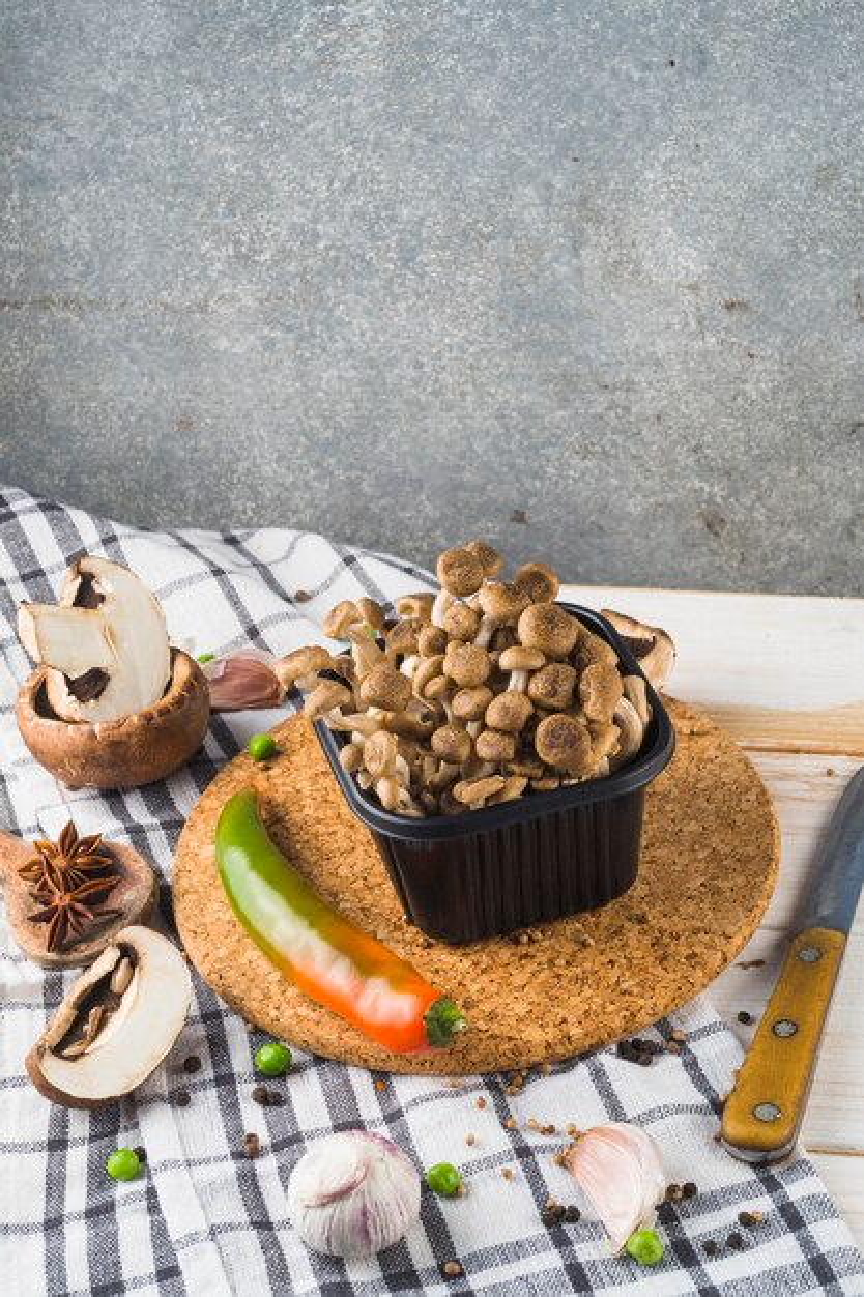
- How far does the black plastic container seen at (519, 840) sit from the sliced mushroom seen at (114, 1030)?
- The sliced mushroom seen at (114, 1030) and the black plastic container seen at (519, 840) sit about 14.4 cm from each other.
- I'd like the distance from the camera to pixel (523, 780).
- The depth of pixel (523, 780) is 78.2 cm.
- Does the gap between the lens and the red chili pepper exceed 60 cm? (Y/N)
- Y
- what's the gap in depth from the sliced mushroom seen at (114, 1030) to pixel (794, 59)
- The extra depth of pixel (794, 59) over the sliced mushroom seen at (114, 1030) is 31.0 cm.
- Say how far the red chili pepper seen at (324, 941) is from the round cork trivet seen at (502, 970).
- From the red chili pepper seen at (324, 941) to the round cork trivet seen at (502, 970) it is 6.0 cm.
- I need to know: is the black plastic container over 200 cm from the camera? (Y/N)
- N
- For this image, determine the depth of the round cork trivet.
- Relative to the camera, the round cork trivet sits at a depth of 81.8 cm.
